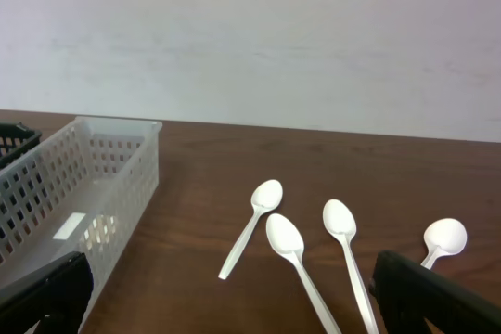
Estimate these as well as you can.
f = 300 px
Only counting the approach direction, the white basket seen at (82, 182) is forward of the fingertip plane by 29.1 centimetres.
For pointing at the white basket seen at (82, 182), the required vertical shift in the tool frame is down.
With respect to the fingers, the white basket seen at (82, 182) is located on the left.
